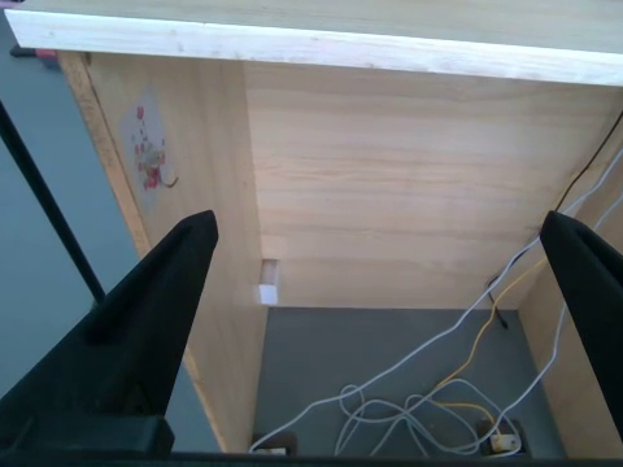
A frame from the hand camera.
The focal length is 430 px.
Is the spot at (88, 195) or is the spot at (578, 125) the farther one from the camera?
spot at (88, 195)
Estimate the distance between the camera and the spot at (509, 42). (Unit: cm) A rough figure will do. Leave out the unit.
22
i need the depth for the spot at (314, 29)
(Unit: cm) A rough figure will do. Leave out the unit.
22
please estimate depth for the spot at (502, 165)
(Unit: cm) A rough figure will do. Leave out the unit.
88
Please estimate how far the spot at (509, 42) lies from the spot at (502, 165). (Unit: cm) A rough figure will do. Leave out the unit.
73
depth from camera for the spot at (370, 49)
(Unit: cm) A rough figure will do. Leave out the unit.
22
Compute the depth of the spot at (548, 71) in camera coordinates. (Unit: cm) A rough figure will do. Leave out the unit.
22
